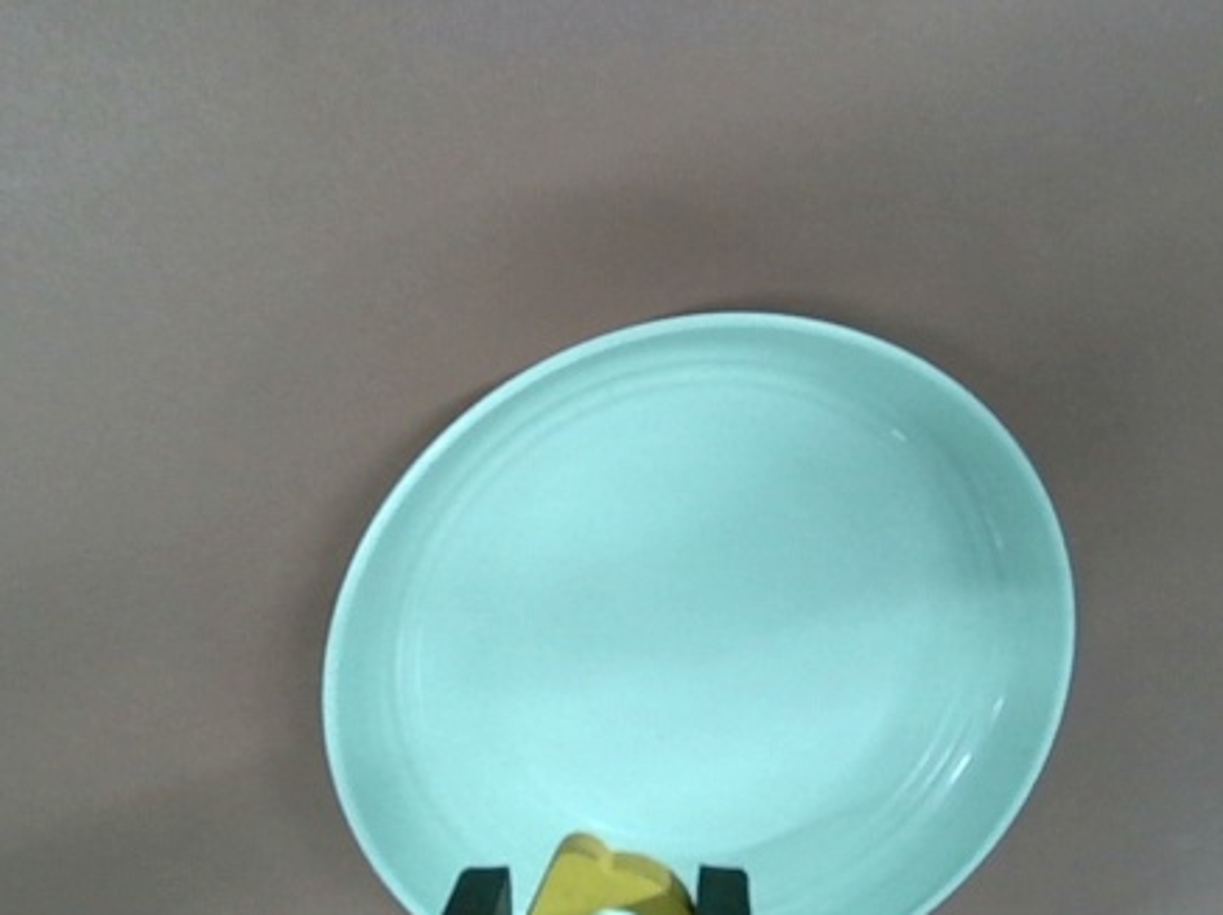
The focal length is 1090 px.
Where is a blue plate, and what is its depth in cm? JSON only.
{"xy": [717, 594], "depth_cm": 29.5}
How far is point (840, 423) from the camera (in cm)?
28.2
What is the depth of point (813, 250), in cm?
27.5
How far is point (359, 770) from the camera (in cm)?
27.0
